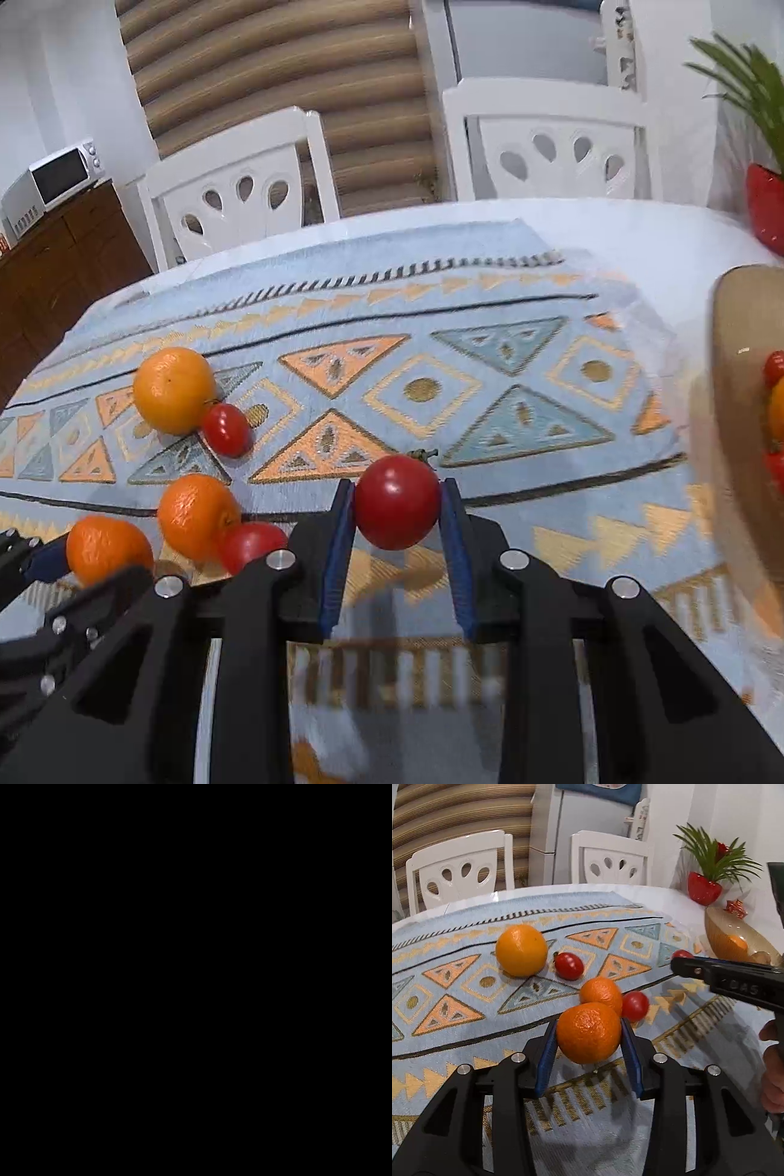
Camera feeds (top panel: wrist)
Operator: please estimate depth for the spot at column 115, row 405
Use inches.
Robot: Estimated at 9.7 inches.
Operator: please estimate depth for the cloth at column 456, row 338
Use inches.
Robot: Estimated at 8.7 inches.
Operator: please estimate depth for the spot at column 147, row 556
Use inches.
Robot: Estimated at 5.0 inches.
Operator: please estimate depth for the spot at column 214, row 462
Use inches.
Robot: Estimated at 7.8 inches.
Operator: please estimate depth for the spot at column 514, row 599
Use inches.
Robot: Estimated at 2.7 inches.
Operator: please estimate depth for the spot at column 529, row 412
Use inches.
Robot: Estimated at 7.0 inches.
